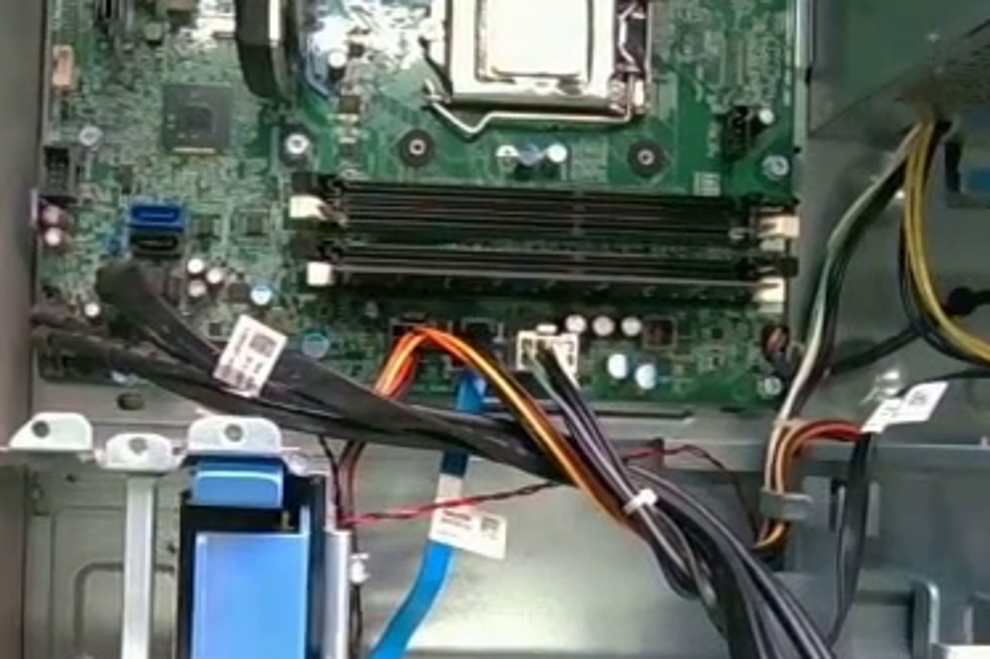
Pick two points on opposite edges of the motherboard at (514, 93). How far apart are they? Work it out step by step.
True span ≈ 24.2 cm
Endpoints: (47, 87), (794, 97)
Apparent span = √((794 − 47)² + (97 − 87)²) = 747 px
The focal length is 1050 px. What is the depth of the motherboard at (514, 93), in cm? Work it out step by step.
Distance = focal length × true span / apparent span = 1050 × 24.2 / 747 = 34.0 cm
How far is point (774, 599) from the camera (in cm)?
26.9
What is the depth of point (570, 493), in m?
0.359
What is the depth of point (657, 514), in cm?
28.6
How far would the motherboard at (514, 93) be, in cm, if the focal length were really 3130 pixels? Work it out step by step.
Distance = focal length × true span / apparent span = 3130 × 24.2 / 747 = 101.4 cm
